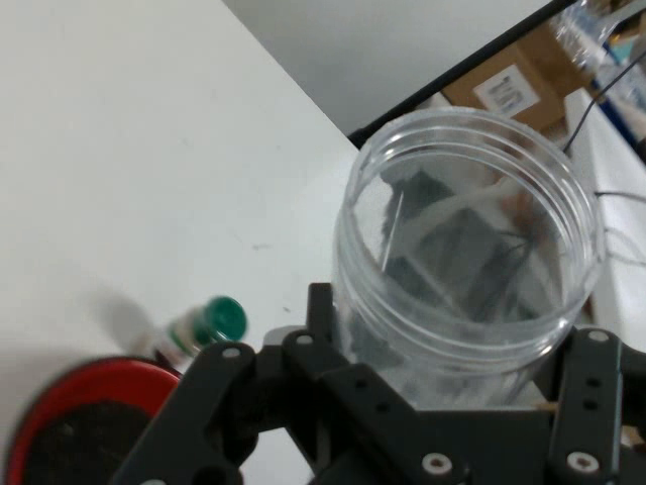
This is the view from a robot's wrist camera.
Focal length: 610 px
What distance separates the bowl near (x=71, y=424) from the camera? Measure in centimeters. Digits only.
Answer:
41.7
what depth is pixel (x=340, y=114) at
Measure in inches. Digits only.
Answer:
49.0
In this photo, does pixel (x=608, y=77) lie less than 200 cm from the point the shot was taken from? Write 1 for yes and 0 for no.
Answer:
1
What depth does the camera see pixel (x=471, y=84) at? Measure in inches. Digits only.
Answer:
52.2
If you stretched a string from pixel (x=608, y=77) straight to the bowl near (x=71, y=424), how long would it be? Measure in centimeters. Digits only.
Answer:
126.6
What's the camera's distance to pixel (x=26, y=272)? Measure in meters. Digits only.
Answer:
0.457
